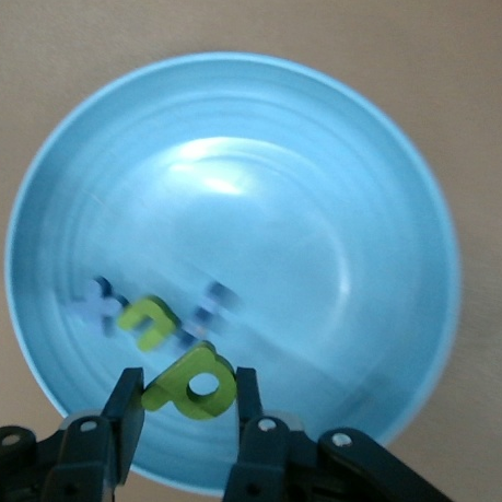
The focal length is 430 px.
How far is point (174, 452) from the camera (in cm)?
21.0
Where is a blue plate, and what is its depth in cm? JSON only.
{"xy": [236, 171], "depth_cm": 19.5}
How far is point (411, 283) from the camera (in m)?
0.183
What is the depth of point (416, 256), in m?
0.180
